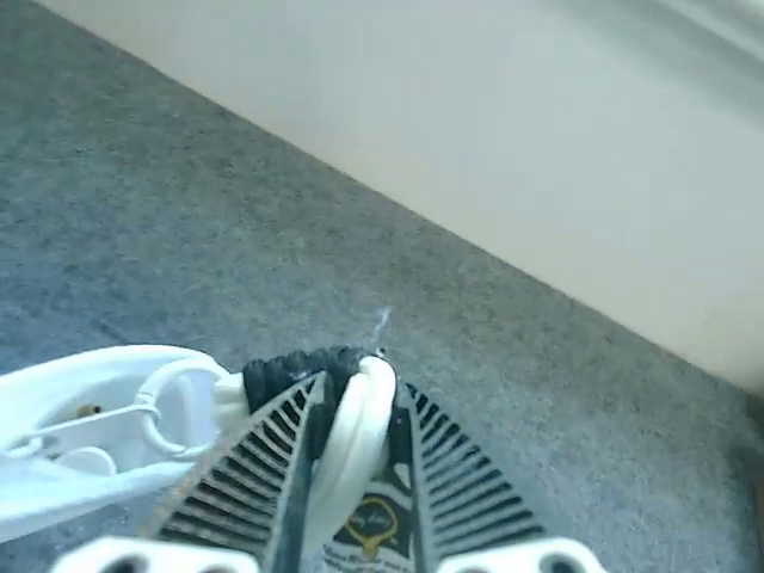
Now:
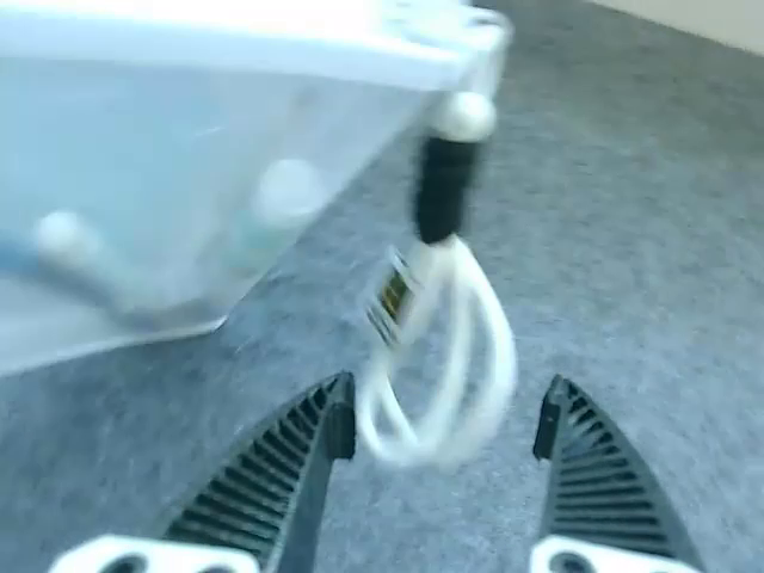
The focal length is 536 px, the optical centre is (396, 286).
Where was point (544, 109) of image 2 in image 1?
[413, 327]
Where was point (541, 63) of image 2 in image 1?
[416, 285]
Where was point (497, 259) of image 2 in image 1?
hidden
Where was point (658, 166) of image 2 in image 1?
[498, 396]
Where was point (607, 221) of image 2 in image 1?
hidden
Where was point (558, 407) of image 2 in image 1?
on the gripper
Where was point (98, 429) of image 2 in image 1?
out of view
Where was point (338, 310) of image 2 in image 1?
hidden
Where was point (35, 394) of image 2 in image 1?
out of view
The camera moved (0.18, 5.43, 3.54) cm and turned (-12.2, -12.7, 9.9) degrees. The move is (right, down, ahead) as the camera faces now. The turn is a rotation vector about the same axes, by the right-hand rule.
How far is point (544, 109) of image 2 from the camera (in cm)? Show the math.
In image 1: (413, 327)
Lens distortion: small
With the camera's turn undone = (413, 327) rotated by (12.2, 12.7, -9.9) degrees = (532, 198)
Parallax in y = 198 - 109 = 89 px
Pixels from centre = 198 - 286 = -88 px
Depth = (focal length * move down - pixels from centre * move ahead) / parallax = (536 * 5.43 - (-88) * 3.54) / 89 = (2910.48 - (-311.52)) / 89 = 3222 / 89 = 36.2 cm
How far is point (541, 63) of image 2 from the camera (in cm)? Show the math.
In image 1: (416, 285)
Lens distortion: small
With the camera's turn undone = (416, 285) rotated by (12.2, 12.7, -9.9) degrees = (529, 153)
Parallax in y = 153 - 63 = 90 px
Pixels from centre = 153 - 286 = -133 px
Depth = (focal length * move down - pixels from centre * move ahead) / parallax = (536 * 5.43 - (-133) * 3.54) / 90 = (2910.48 - (-470.82)) / 90 = 3381.3 / 90 = 37.6 cm
